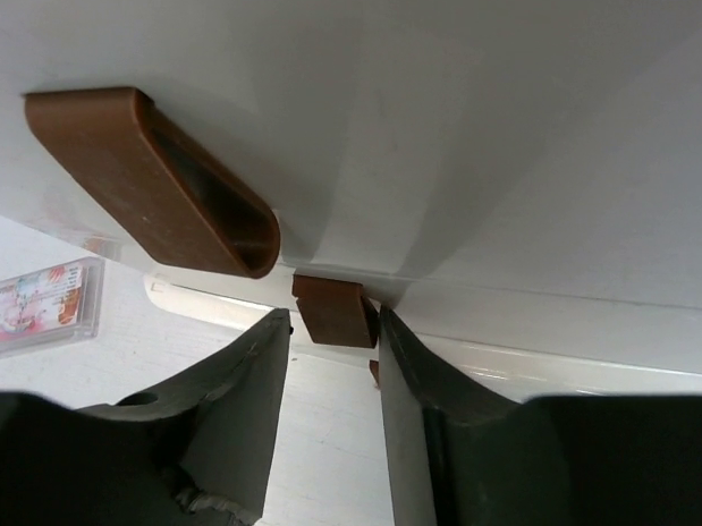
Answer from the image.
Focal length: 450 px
does the small brown handle at (336, 313) sit closer to the lens than the larger brown handle at (152, 179) does
Options: Yes | No
-> No
How far are the larger brown handle at (152, 179) and the small brown handle at (336, 313) from each other?
Options: 8 cm | 14 cm | 4 cm | 2 cm
-> 8 cm
Find the distance between the point at (200, 188) and the camera.
Options: 5 cm | 7 cm | 4 cm
-> 7 cm
I need to know if the point at (124, 410) is closer than 4.7 cm to the camera.
Options: No | Yes
-> No
Tell me the distance between the point at (327, 185) and the point at (582, 202).
Options: 4 cm | 2 cm
-> 4 cm
Which sits further from the lens, the point at (327, 185) or the point at (583, 454)?
Options: the point at (327, 185) | the point at (583, 454)
-> the point at (327, 185)
Find the real distance, not the image one, between the point at (583, 454) and the point at (124, 410).
Options: 3 cm | 6 cm | 27 cm | 13 cm
-> 6 cm
From where this photo was taken, how far away is the point at (582, 202)?
Options: 10 cm | 7 cm | 23 cm | 15 cm
-> 7 cm
